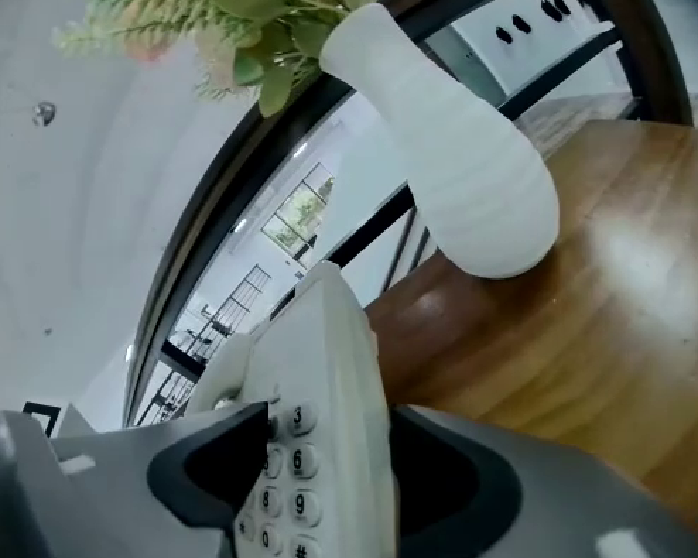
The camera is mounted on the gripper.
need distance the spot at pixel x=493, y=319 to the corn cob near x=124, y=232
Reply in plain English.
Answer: There isn't a corn cob in this view.
Seen from the camera, which is farther off, the spot at pixel x=386, y=266 or the keypad near x=293, y=462? Reply in plain English.
Answer: The spot at pixel x=386, y=266, it's more distant.
How far does the camera sit from the spot at pixel x=523, y=393? Reply in plain English.
Answer: 97 mm, roughly.
Farther one, the spot at pixel x=161, y=351 or the spot at pixel x=431, y=318? Reply in plain English.
Answer: the spot at pixel x=161, y=351
